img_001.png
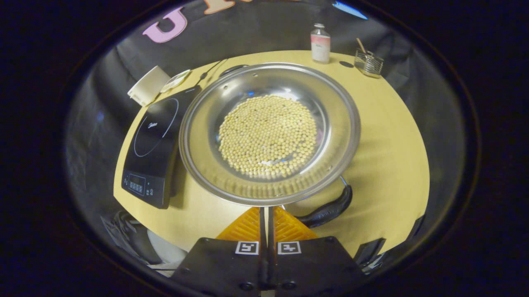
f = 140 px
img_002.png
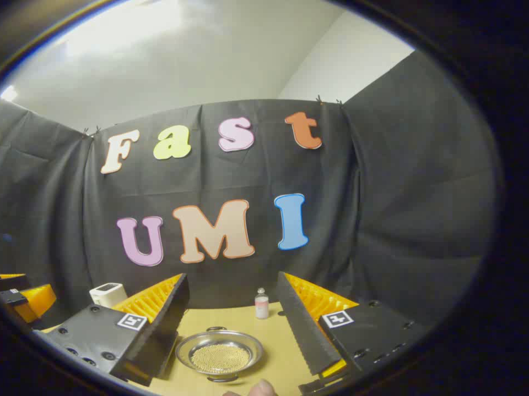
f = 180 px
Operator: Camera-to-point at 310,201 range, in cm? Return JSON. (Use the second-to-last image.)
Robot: {"answer_cm": 19.5}
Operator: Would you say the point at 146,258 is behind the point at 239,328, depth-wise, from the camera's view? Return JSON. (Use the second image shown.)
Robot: {"answer": true}
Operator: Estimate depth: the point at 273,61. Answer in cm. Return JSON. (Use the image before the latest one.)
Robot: {"answer_cm": 39.0}
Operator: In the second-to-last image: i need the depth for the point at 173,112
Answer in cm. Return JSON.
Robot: {"answer_cm": 26.8}
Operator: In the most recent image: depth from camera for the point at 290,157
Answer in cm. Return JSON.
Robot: {"answer_cm": 97.3}
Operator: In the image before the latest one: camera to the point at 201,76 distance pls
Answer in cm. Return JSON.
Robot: {"answer_cm": 36.5}
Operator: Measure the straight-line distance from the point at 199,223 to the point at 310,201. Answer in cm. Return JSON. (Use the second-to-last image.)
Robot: {"answer_cm": 21.7}
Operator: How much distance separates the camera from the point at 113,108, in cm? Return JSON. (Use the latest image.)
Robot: {"answer_cm": 75.6}
